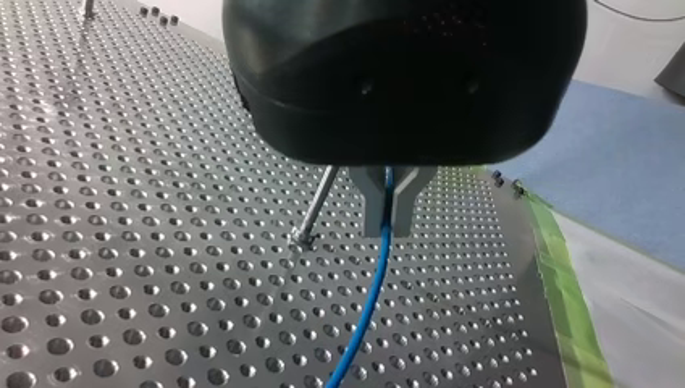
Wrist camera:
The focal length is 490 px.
### Given the point at (359, 244) and the point at (139, 34), return the one closer to the camera.
the point at (359, 244)

### Given the point at (128, 183) and the point at (160, 136), return the one closer to the camera.
the point at (128, 183)

### Given the point at (228, 316) and the point at (425, 243), return the one closer to the camera.
the point at (228, 316)

### dist the point at (128, 183) to the point at (228, 316)? Give it in mm.
roughly 122 mm

